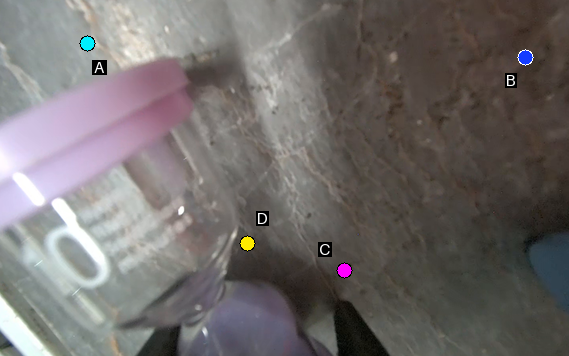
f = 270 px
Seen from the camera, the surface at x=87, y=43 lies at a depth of 2.4 in.
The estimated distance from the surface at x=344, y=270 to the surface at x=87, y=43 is 3.8 in.
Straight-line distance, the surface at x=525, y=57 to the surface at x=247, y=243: 3.6 in.
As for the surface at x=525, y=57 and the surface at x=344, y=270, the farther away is the surface at x=344, y=270.
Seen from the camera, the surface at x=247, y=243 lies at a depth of 3.4 in.
